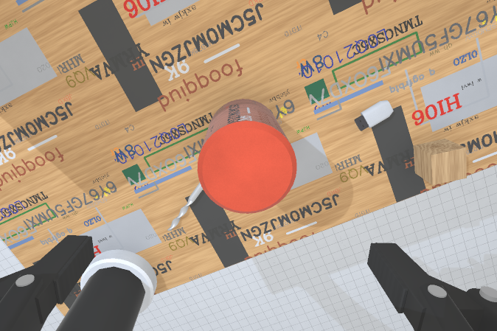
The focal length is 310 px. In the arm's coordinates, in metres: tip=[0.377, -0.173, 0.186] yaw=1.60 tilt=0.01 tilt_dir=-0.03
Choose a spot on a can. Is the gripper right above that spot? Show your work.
Can: pixel (246, 158)
Where the gripper would land: (232, 155)
Gap right in the image ≈ 0.010 m
Gap up in the image ≈ -0.002 m
Image right, in the arm's axes = (cos(yaw), sin(yaw)) = (cos(1.60), sin(1.60)) = (-0.029, 1.000)
Image up, in the arm's axes = (-sin(yaw), cos(yaw)) = (-1.000, -0.029)
Move = gap right × image right + gap up × image up = 0.010 × (-0.029, 1.000) + (-0.002) × (-1.000, -0.029) = (0.002, 0.010) m
Goal = tip + move = (0.377, -0.173) + (0.002, 0.010) = (0.379, -0.163) m
Distance to move = √(0.002² + 0.010²) = 0.010 m
Lined up (within 0.02 m)? 0.010 < 0.02, so yes
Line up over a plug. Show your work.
Plug: pixel (374, 115)
Where the gripper would land: (232, 155)
Gap right in the image ≈ 0.142 m
Gap up in the image ≈ 0.011 m
Image right, in the arm's axes = (cos(yaw), sin(yaw)) = (cos(1.60), sin(1.60)) = (-0.029, 1.000)
Image up, in the arm's axes = (-sin(yaw), cos(yaw)) = (-1.000, -0.029)
Move = gap right × image right + gap up × image up = 0.142 × (-0.029, 1.000) + 0.011 × (-1.000, -0.029) = (-0.015, 0.142) m
Goal = tip + move = (0.377, -0.173) + (-0.015, 0.142) = (0.362, -0.031) m
Distance to move = √((-0.015)² + 0.142²) = 0.143 m
Lined up before moving (within 0.02 m)? 0.143 ≥ 0.02, so no
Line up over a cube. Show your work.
Cube: pixel (440, 161)
Where the gripper would land: (232, 155)
Gap right in the image ≈ 0.203 m
Gap up in the image ≈ -0.029 m
Image right, in the arm's axes = (cos(yaw), sin(yaw)) = (cos(1.60), sin(1.60)) = (-0.029, 1.000)
Image up, in the arm's axes = (-sin(yaw), cos(yaw)) = (-1.000, -0.029)
Move = gap right × image right + gap up × image up = 0.203 × (-0.029, 1.000) + (-0.029) × (-1.000, -0.029) = (0.023, 0.204) m
Goal = tip + move = (0.377, -0.173) + (0.023, 0.204) = (0.400, 0.031) m
Distance to move = √(0.023² + 0.204²) = 0.205 m
Lined up before moving (within 0.02 m)? 0.205 ≥ 0.02, so no
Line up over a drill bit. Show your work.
Drill bit: pixel (186, 207)
Where the gripper would land: (232, 155)
Gap right in the image ≈ -0.052 m
Gap up in the image ≈ -0.100 m
Image right, in the arm's axes = (cos(yaw), sin(yaw)) = (cos(1.60), sin(1.60)) = (-0.029, 1.000)
Image up, in the arm's axes = (-sin(yaw), cos(yaw)) = (-1.000, -0.029)
Move = gap right × image right + gap up × image up = -0.052 × (-0.029, 1.000) + (-0.100) × (-1.000, -0.029) = (0.102, -0.049) m
Goal = tip + move = (0.377, -0.173) + (0.102, -0.049) = (0.479, -0.222) m
Distance to move = √(0.102² + (-0.049)²) = 0.113 m
Lined up before moving (within 0.02 m)? 0.113 ≥ 0.02, so no
